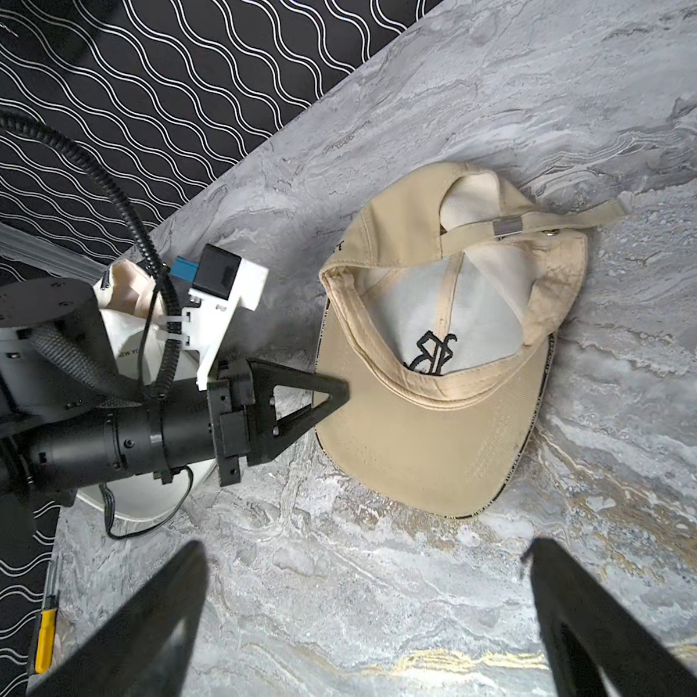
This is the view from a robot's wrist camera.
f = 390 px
(1) how much left or right till im lined up with the small metal buckle seen at 507,227
Tell me briefly.
Solution: 9.9 cm to the right.
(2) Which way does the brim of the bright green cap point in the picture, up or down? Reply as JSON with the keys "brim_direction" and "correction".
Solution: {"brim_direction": "down", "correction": "The cap is tan, not bright green."}
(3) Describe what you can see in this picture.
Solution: A black robot arm reaches towards an upturned baseball cap on a marbled surface, with another pale item partly hidden beneath the arm.
(4) Say how far the tool tip is from the cap seen at 436,434. Answer in a sentence.
Solution: The gap is 22.6 cm.
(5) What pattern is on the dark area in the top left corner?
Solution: White wavy lines
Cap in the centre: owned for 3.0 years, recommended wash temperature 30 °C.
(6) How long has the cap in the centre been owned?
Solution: The cap has been owned for 3.0 years.
(7) Going 10 cm along the direction the fingers point: short of the small metal buckle seen at 507,227 still? (yes/no)
Solution: Yes.
